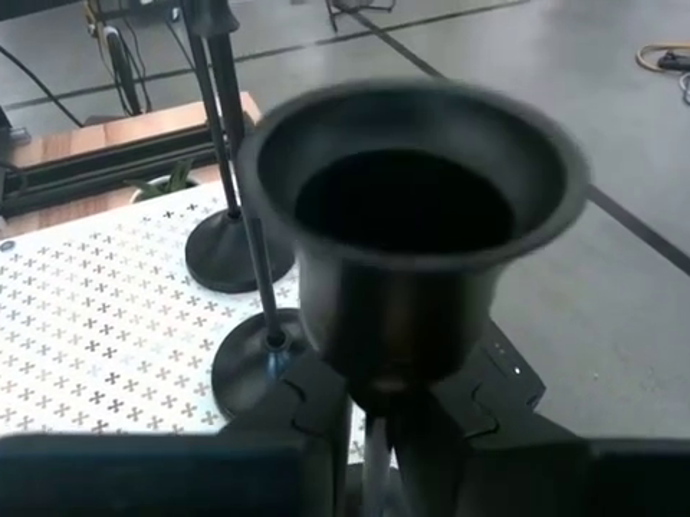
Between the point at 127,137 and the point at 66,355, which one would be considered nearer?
the point at 66,355

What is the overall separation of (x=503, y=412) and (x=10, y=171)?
67.2 centimetres

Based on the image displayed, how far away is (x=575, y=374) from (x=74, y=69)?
2.843m

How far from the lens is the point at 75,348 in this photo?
23.2cm

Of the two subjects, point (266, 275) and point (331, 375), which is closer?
point (331, 375)

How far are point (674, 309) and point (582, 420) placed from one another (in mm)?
490

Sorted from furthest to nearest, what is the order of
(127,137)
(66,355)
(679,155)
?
1. (679,155)
2. (127,137)
3. (66,355)

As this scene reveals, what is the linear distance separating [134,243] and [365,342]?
259 millimetres

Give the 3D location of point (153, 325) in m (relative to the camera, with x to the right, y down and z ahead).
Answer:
(-0.101, 0.035, 0.242)

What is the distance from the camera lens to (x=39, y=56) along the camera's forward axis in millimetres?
2690

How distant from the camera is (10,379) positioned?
22.0 centimetres

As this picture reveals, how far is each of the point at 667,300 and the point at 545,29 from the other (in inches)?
78.27

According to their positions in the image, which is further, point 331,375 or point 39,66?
point 39,66

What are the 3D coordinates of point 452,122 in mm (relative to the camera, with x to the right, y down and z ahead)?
(17, -21, 74)

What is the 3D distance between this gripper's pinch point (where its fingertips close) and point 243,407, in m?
0.098

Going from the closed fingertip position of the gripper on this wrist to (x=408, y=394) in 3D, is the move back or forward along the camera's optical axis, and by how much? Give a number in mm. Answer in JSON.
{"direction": "back", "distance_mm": 35}

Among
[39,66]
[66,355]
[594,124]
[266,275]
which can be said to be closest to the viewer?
[266,275]

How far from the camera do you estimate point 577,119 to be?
207.5 cm

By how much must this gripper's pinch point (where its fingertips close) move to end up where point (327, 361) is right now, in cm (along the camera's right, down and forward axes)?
(-0.9, -0.4, -3.7)

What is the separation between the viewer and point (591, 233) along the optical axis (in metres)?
1.594

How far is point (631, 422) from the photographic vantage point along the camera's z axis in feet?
3.776

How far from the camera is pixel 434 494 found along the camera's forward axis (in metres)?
0.070

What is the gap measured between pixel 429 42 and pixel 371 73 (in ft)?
1.601

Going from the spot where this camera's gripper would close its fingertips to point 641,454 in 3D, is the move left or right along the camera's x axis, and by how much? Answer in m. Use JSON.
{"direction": "right", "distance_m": 0.017}

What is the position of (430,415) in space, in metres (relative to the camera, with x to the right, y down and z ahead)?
(0.013, 0.024, 0.071)

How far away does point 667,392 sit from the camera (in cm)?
120.2

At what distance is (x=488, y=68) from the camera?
7.985 ft
